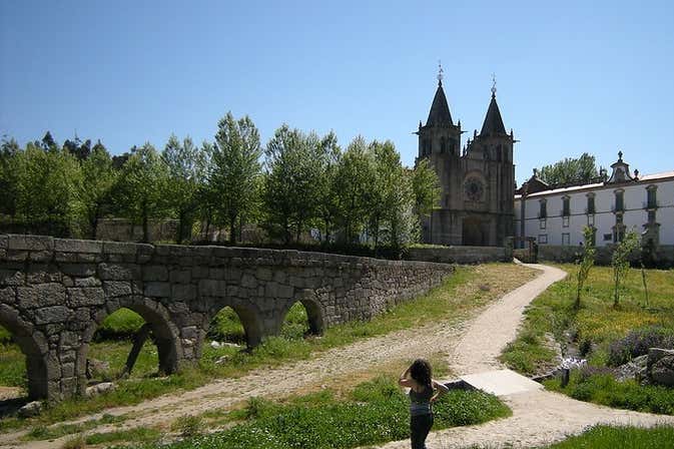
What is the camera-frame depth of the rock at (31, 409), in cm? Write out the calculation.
Edges: (18, 414), (42, 404)
Physical size across the view ≈ 42.9 cm
Size in the image = √((42 − 18)² + (414 − 404)²) = 26 px
Focal length ≈ 520 px
Depth = focal length × physical size / size in the image = 520 × 42.9 / 26 = 858.0 cm
